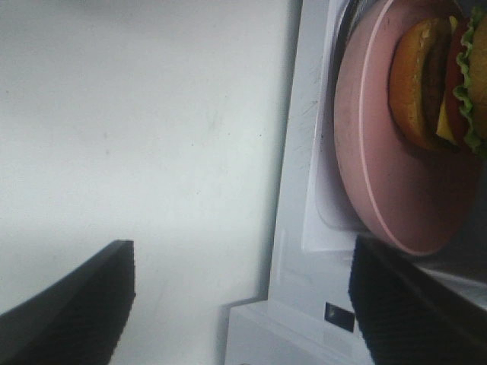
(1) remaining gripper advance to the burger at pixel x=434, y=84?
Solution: 17.7 cm
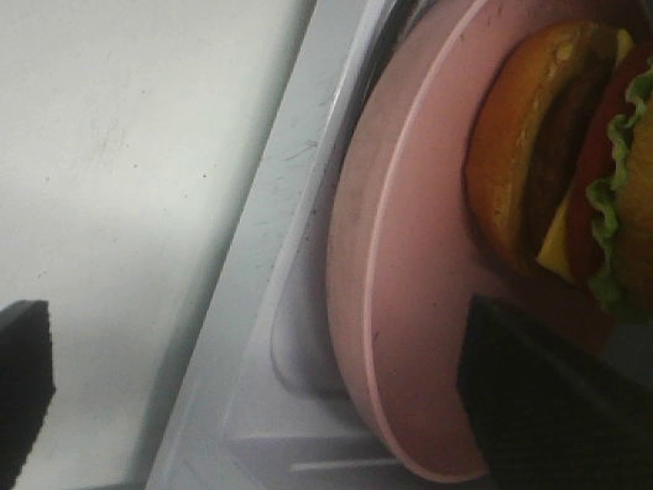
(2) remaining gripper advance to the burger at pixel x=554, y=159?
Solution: 10.9 cm
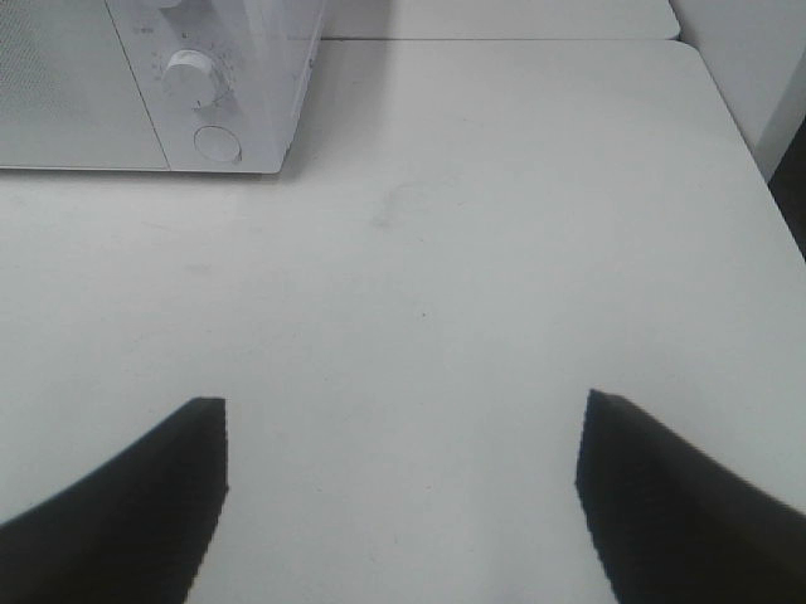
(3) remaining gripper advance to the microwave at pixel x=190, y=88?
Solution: 36.5 cm
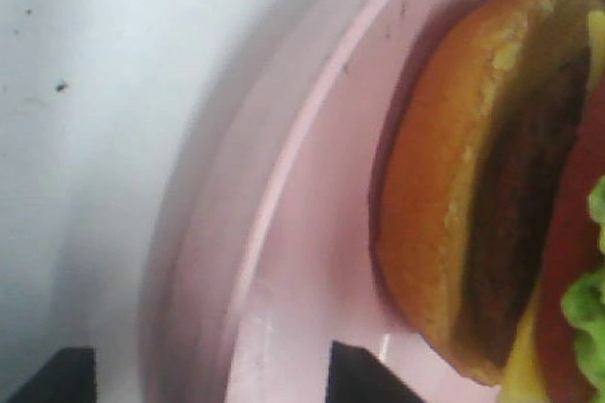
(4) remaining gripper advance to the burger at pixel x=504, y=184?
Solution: 3.5 cm
